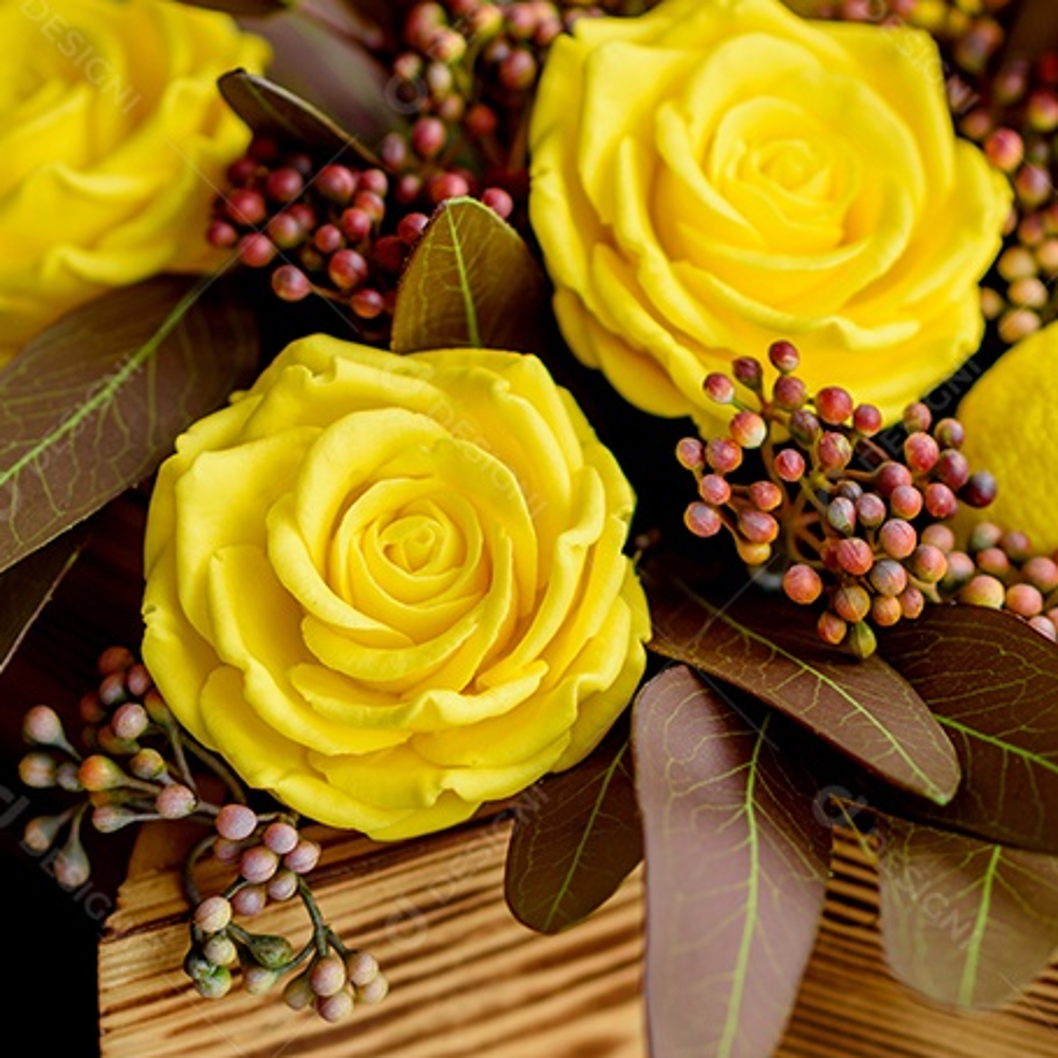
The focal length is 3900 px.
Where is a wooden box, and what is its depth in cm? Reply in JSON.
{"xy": [552, 1042], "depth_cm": 55.4}
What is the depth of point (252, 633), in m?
0.50
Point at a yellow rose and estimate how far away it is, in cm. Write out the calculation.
Location: (396, 582)
Edge pixels: (149, 552), (642, 612)
Apparent size = √((642 - 149)² + (612 - 552)²) = 497 px
Real size ≈ 6.4 cm
Distance = focal length × real size / apparent size = 3900 × 6.4 / 497 = 50.2 cm
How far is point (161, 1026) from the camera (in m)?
0.52
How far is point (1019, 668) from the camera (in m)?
0.51
